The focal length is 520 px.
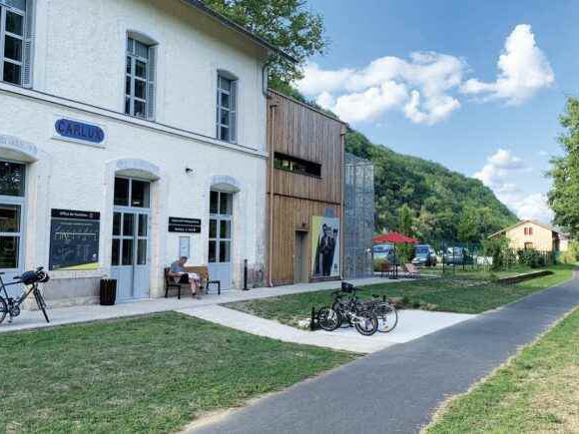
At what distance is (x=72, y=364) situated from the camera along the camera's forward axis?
675 cm

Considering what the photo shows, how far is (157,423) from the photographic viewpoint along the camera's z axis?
4.67m

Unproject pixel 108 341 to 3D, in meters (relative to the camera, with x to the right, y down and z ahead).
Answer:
(-2.80, 1.93, 8.23)

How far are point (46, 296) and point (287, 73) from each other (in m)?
22.0

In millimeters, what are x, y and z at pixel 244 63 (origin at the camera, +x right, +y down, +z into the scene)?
(-1543, -5250, 17959)

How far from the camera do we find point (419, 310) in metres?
13.9

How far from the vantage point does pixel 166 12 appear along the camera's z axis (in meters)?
15.0

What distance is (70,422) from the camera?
4.66m

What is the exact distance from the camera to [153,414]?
491 cm

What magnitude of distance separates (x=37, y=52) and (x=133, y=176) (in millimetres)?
3746

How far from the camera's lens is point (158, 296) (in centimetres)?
1446

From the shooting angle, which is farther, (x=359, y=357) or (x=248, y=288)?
(x=248, y=288)

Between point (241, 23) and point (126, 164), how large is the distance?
53.3 feet

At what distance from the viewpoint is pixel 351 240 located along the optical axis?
966 inches

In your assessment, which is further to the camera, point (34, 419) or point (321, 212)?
point (321, 212)

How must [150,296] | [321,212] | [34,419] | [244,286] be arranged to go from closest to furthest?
[34,419] → [150,296] → [244,286] → [321,212]

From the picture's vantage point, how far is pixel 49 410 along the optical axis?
4.98 m

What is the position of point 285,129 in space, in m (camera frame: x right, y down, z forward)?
(-0.16, -3.33, 19.88)

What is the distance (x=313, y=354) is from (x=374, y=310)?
250 centimetres

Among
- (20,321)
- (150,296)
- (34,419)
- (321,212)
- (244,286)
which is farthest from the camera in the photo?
(321,212)

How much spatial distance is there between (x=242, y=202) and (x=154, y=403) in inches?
497

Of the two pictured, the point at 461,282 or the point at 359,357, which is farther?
the point at 461,282

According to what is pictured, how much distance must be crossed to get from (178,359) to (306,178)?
14385mm
